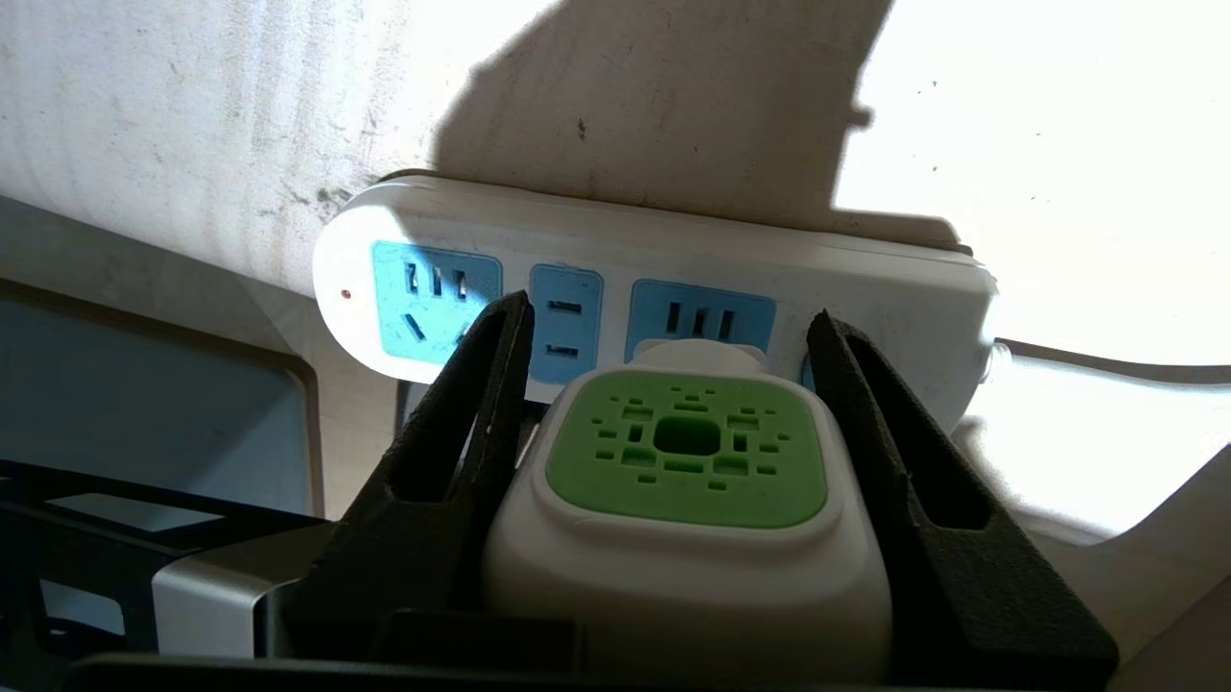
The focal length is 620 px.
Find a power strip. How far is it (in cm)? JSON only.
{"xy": [635, 275], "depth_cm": 16.5}
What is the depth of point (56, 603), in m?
0.35
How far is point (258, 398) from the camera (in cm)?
115.0
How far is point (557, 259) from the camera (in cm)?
16.6
